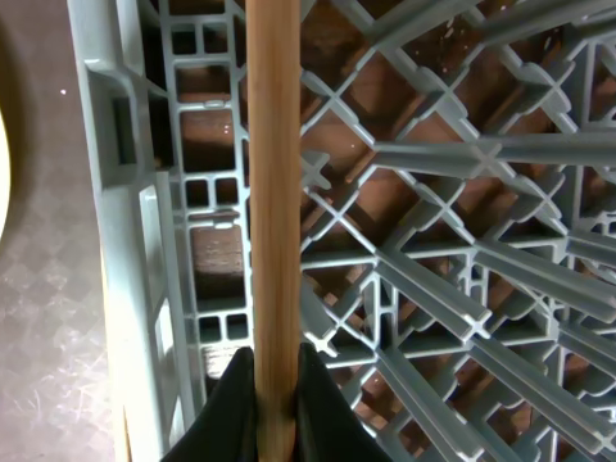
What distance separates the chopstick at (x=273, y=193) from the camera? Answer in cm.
7.7

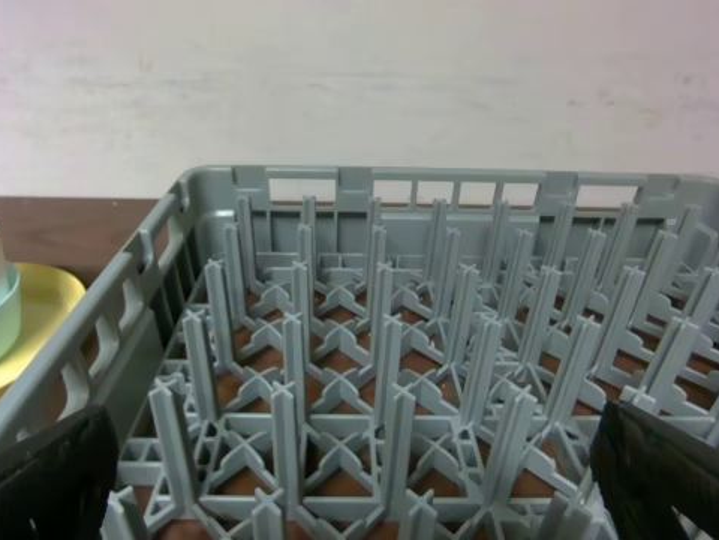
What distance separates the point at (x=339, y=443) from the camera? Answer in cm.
27.8

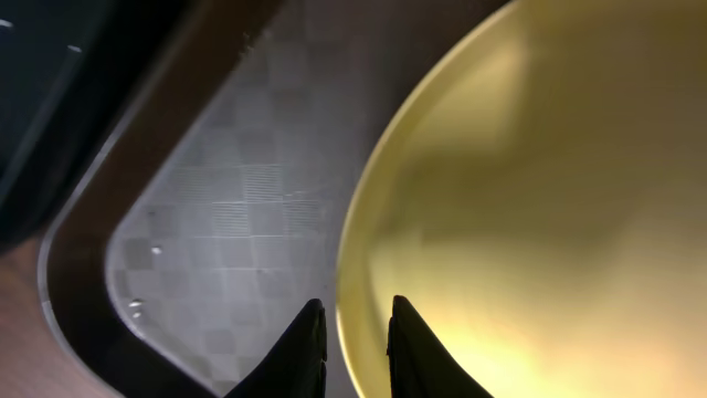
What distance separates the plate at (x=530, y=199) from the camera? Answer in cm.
11.4

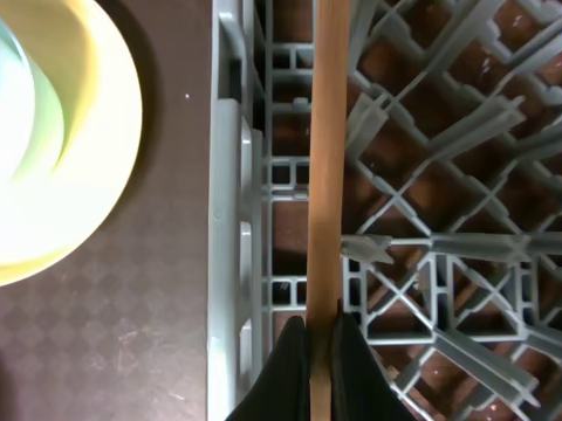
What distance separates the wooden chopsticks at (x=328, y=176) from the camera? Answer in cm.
8.8

